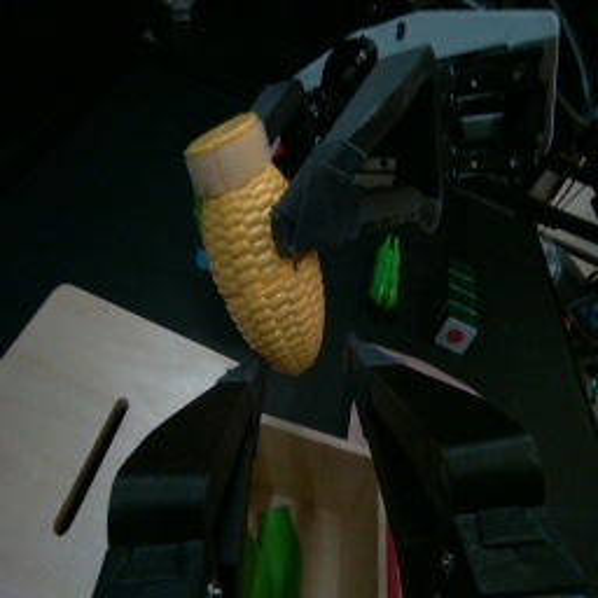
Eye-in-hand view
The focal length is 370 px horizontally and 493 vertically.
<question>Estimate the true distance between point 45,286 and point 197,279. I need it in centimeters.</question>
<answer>~14.7 centimeters.</answer>
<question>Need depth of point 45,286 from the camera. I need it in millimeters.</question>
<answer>~363 millimeters.</answer>
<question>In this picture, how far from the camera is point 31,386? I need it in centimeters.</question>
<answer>~20.3 centimeters.</answer>
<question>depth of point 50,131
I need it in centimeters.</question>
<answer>~46.3 centimeters.</answer>
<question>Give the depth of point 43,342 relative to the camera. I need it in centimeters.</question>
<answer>~21.8 centimeters.</answer>
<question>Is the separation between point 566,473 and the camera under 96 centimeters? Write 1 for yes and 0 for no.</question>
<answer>1</answer>
